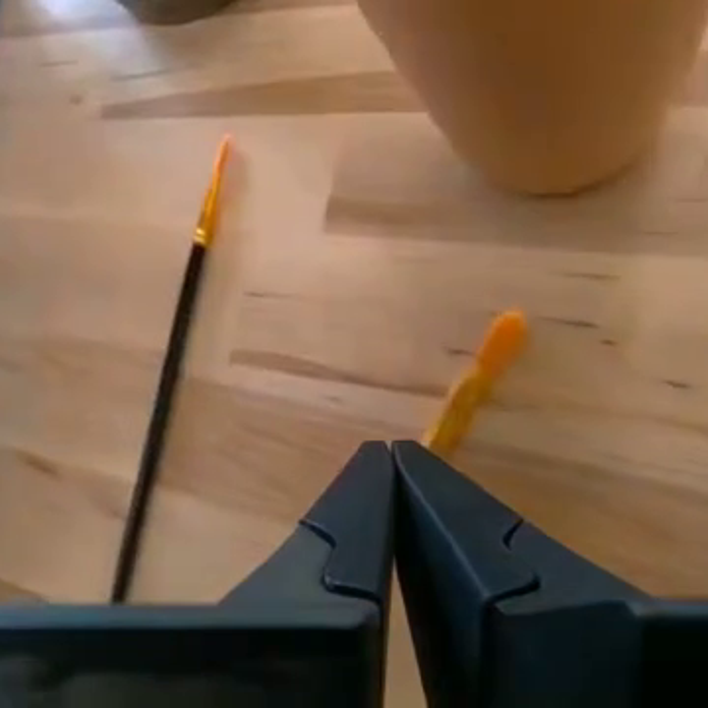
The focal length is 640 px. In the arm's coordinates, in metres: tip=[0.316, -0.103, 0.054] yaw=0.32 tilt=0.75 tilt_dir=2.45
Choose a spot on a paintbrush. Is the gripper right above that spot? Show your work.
Paintbrush: pixel (471, 384)
Spot straight below the gripper: (494, 487)
Offset right in the picture ~ -0.005 m
Offset up in the picture ~ 0.028 m
Picture right, in the arm's axes = (cos(yaw), sin(yaw)) = (cos(0.32), sin(0.32)) = (0.949, 0.315)
Picture up, in the arm's axes = (-sin(yaw), cos(yaw)) = (-0.315, 0.949)
Move = offset right * picture right + offset up * picture up = -0.005 * (0.949, 0.315) + 0.028 * (-0.315, 0.949) = (-0.014, 0.025) m
Goal = tip + move = (0.316, -0.103) + (-0.014, 0.025) = (0.302, -0.078) m
Length of the move = sqrt((-0.014)**2 + 0.025**2) = 0.029 m
Lined up (within 0.02 m)? 0.029 >= 0.02, so no
